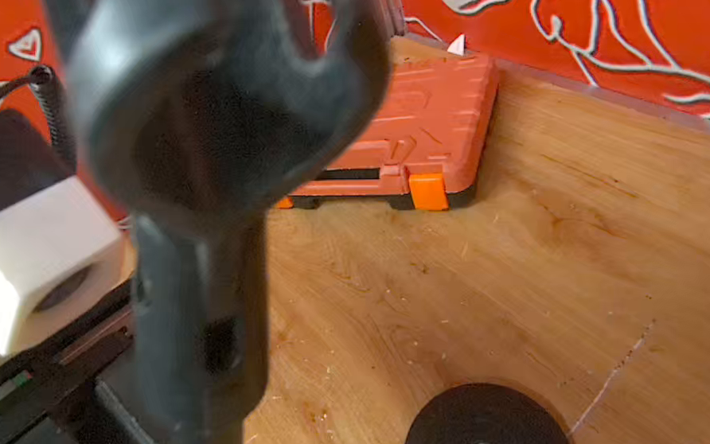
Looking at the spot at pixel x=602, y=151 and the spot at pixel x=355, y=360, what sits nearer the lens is the spot at pixel x=355, y=360.
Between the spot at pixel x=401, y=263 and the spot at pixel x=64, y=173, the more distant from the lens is the spot at pixel x=401, y=263.
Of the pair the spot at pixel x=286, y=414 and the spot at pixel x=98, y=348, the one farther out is the spot at pixel x=286, y=414.
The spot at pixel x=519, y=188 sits 23 inches from the camera.
